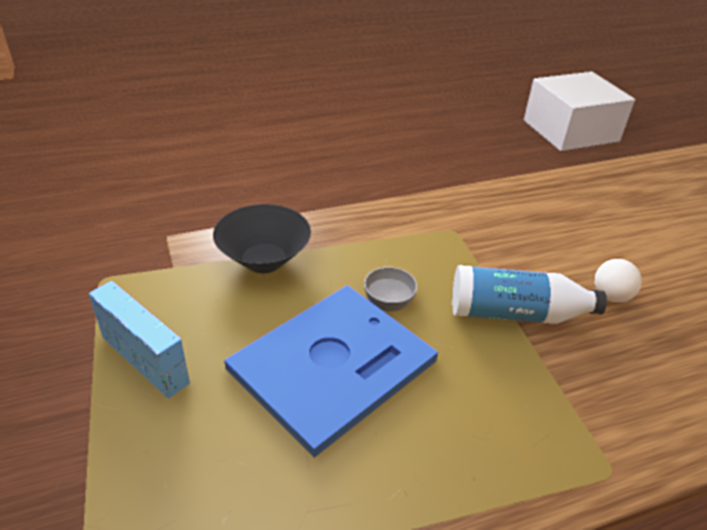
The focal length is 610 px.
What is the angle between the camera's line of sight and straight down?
50°
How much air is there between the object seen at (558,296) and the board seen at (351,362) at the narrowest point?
6.2 cm
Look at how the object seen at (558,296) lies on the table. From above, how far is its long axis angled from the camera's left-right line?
4°
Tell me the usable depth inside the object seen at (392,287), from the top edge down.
1.6 cm
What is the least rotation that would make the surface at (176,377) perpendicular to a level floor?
0°
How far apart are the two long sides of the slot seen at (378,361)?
1.6 cm
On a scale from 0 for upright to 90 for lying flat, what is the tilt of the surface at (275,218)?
37°
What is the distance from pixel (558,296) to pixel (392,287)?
20.6 cm
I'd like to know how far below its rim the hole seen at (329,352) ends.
0.8 cm
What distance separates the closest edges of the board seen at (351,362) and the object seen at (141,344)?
4.1 cm
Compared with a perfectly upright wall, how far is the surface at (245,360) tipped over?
90°
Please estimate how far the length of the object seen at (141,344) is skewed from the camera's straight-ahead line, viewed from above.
51°
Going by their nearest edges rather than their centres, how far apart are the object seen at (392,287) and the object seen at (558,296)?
4.8 cm
